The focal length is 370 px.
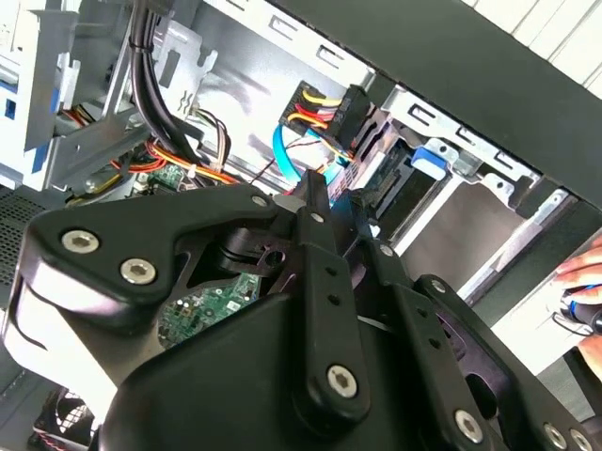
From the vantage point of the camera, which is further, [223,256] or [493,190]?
[493,190]

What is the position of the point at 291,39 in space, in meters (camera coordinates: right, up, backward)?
(-0.004, 0.075, -0.151)

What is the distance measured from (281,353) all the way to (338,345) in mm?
11

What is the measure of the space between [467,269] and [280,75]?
0.214 m

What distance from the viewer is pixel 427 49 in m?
0.146

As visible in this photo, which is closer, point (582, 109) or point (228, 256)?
point (228, 256)

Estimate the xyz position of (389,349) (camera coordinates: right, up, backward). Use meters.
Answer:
(0.021, -0.029, -0.087)

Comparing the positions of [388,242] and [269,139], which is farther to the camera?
[269,139]

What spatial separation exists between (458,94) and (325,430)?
0.465 feet

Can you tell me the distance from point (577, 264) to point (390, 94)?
323mm

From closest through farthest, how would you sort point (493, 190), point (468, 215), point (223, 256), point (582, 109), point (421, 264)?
point (223, 256) → point (582, 109) → point (493, 190) → point (468, 215) → point (421, 264)

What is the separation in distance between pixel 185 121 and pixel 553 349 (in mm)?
481

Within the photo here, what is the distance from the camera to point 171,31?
0.252 m

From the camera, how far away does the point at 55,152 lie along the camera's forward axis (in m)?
0.195

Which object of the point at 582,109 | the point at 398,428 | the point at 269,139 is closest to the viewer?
the point at 398,428

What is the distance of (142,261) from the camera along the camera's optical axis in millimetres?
71

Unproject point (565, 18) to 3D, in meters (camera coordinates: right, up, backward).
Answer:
(0.207, 0.160, -0.287)

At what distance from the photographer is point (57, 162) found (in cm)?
20.0

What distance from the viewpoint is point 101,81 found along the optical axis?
0.300 m

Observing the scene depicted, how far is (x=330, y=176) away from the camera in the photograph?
0.271 metres

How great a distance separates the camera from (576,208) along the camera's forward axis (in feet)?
0.565

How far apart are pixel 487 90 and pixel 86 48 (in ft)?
0.845

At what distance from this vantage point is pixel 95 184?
1.160 ft
